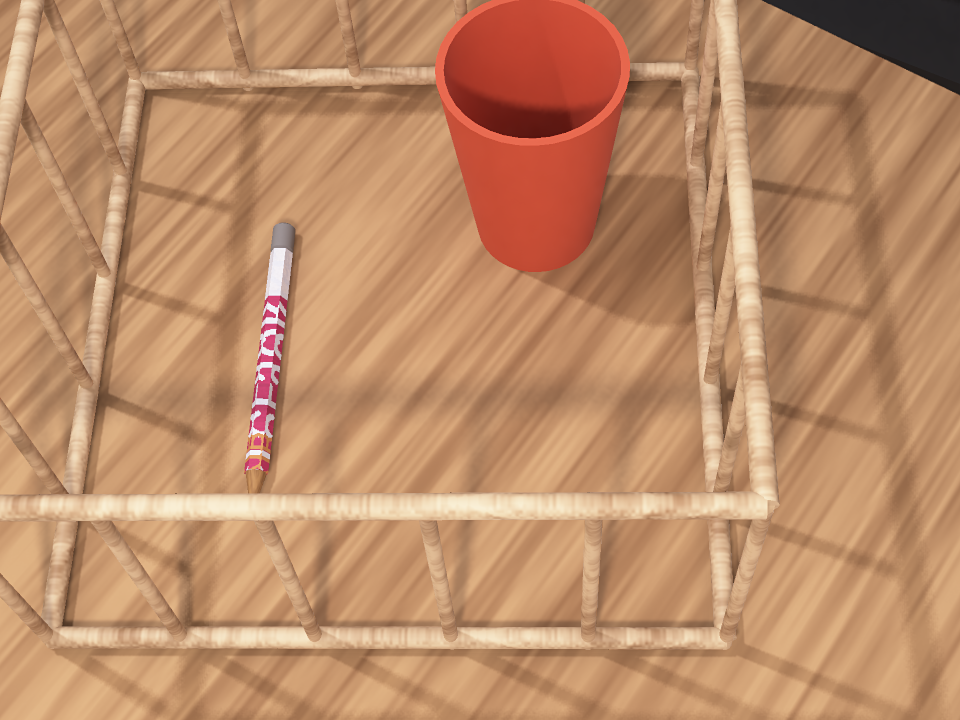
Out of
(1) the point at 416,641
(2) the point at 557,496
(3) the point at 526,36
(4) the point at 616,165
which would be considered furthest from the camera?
(4) the point at 616,165

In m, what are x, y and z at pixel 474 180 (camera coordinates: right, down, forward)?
(-0.002, -0.064, 0.540)

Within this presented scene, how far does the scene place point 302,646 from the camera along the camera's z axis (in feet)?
1.682

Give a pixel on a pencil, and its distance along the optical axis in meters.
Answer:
[269,357], 0.565 meters

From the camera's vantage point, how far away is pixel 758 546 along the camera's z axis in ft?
1.406

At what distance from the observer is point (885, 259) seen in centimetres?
58.2

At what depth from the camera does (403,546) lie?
1.755ft

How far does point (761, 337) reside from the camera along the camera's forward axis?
0.430 meters

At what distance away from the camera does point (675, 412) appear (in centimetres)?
55.5

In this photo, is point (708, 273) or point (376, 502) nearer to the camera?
point (376, 502)

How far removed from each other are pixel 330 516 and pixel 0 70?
33.4cm

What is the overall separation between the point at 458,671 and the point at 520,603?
3.2cm

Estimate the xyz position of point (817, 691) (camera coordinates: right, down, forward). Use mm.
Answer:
(113, 111, 503)

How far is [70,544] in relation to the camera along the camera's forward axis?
0.534 m

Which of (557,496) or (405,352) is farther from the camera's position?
(405,352)

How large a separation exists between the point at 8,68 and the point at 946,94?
368 millimetres

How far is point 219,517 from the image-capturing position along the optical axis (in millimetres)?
414

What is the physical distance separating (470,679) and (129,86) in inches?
11.44
